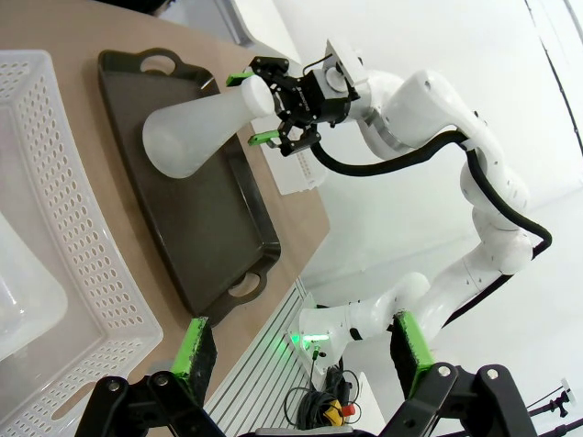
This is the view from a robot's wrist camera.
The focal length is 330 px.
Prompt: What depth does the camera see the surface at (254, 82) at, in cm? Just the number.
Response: 37.6

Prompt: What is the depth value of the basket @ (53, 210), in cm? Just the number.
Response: 25.9

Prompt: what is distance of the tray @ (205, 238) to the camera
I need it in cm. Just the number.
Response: 47.9

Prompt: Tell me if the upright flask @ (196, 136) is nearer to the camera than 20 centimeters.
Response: No

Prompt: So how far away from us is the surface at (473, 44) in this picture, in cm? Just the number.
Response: 127.2

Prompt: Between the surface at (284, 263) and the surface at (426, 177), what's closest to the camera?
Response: surface at (284, 263)

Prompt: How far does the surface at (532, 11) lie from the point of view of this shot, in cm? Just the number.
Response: 110.9

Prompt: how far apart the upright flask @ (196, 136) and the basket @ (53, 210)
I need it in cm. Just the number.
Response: 19.6

